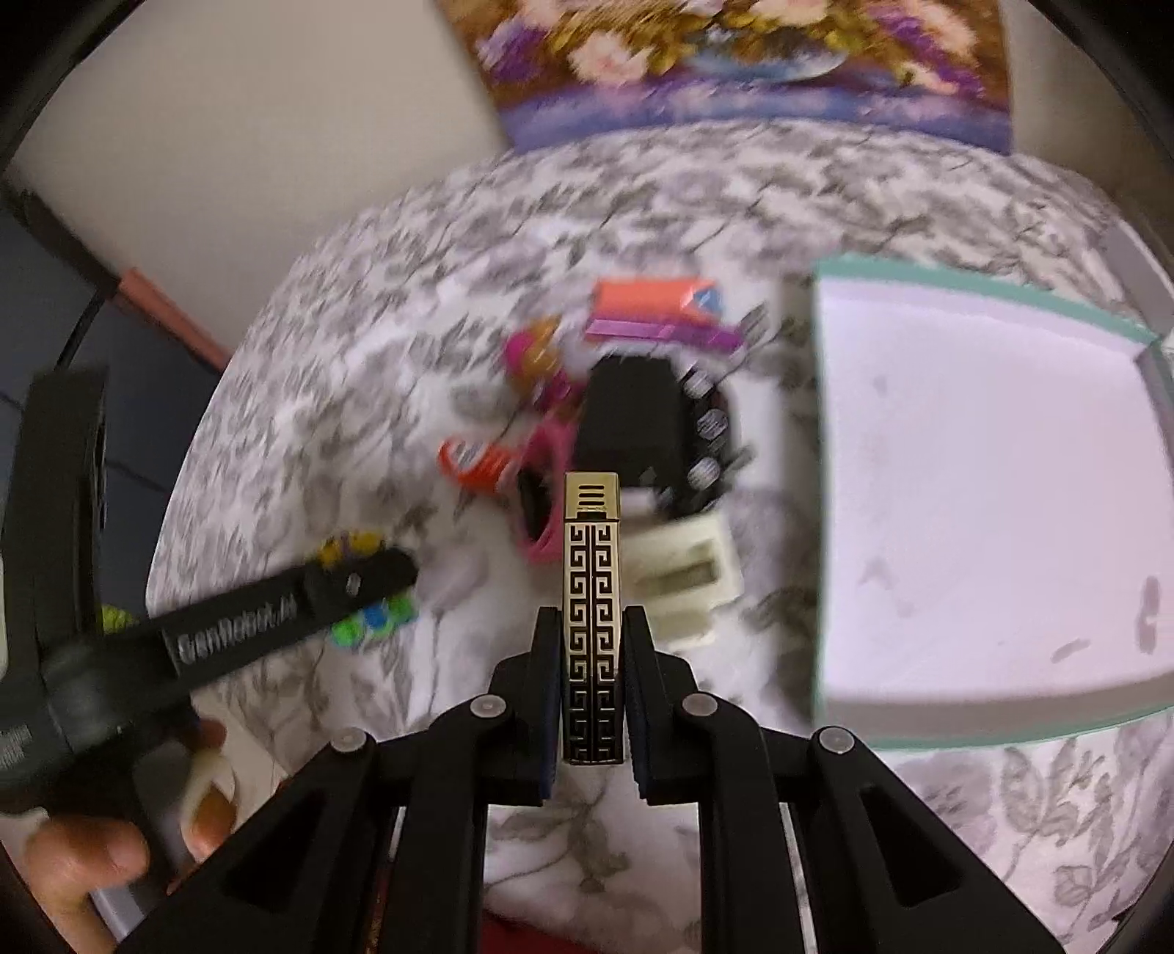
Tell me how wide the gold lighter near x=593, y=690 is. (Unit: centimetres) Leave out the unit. 1.5
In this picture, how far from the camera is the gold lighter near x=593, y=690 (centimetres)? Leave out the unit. 10.4
